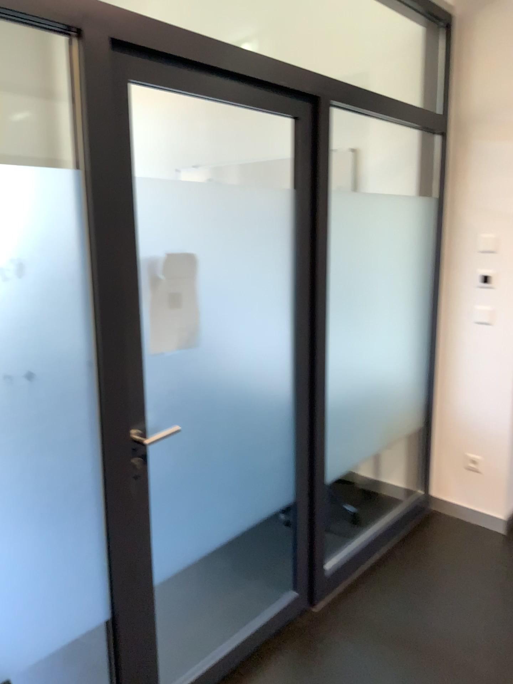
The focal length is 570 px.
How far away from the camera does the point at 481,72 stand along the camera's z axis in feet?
9.14

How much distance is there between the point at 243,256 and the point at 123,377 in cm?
59

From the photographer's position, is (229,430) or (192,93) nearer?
(192,93)

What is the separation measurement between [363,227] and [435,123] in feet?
2.03

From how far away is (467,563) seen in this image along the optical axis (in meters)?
2.75

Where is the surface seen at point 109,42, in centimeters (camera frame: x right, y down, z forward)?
(-36, -72, 142)

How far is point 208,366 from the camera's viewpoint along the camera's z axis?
184cm

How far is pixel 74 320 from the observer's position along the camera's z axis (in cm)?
145

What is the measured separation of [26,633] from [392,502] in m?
2.20

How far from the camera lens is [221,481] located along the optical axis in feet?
6.51

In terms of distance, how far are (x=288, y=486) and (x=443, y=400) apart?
1216 millimetres

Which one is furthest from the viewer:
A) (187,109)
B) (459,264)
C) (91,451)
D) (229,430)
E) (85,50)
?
(187,109)

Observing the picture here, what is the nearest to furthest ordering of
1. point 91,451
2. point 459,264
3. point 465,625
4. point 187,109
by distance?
point 91,451
point 465,625
point 459,264
point 187,109

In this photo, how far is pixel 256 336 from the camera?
2006 millimetres

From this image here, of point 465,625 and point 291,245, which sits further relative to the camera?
point 465,625

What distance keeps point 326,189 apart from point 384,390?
1.14 m

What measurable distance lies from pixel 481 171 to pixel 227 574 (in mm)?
2307

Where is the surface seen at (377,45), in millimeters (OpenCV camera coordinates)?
(654, -1558, 3090)

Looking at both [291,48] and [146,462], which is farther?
[291,48]

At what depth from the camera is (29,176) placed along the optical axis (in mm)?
1311

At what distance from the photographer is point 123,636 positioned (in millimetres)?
1702

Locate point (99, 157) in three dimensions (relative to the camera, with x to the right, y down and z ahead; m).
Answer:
(-0.39, -0.44, 1.42)

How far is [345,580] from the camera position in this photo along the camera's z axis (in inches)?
102
